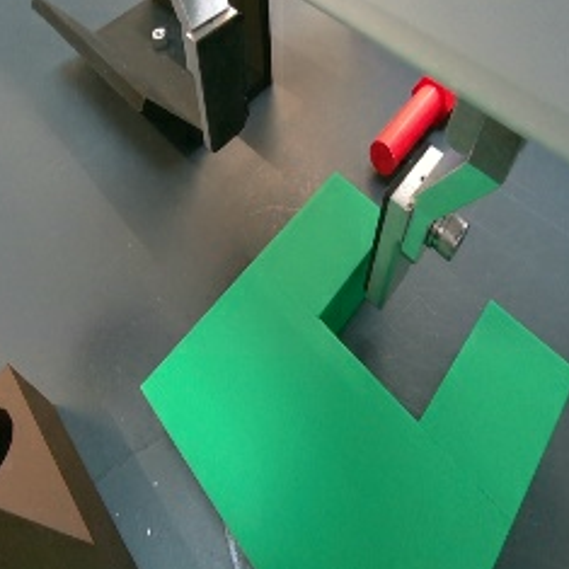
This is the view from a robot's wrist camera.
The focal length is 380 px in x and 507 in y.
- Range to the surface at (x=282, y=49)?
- Approximately 0.251 meters
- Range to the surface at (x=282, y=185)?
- Approximately 0.199 meters
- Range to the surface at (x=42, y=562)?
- Approximately 0.072 meters
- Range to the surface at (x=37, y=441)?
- Approximately 0.116 meters
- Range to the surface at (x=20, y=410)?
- Approximately 0.121 meters
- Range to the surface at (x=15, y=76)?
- Approximately 0.251 meters
